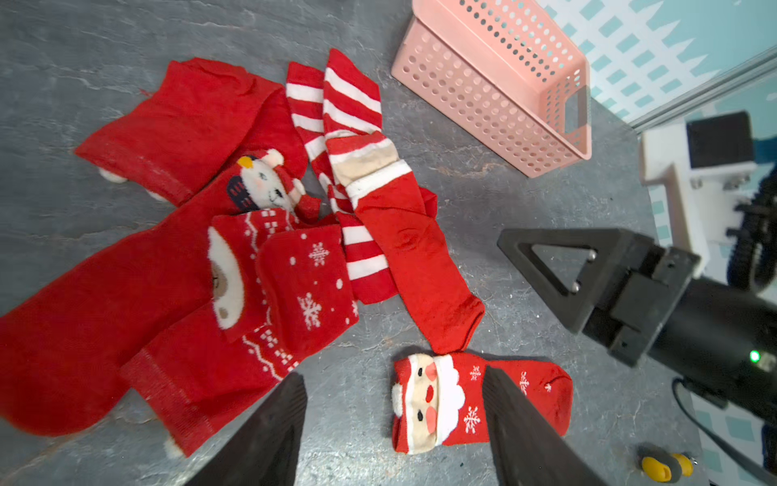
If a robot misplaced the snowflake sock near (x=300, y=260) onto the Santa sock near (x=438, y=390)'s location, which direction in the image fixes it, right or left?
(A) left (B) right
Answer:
(A)
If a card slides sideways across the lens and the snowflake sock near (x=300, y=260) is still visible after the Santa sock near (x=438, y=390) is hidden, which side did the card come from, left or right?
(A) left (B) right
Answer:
(B)
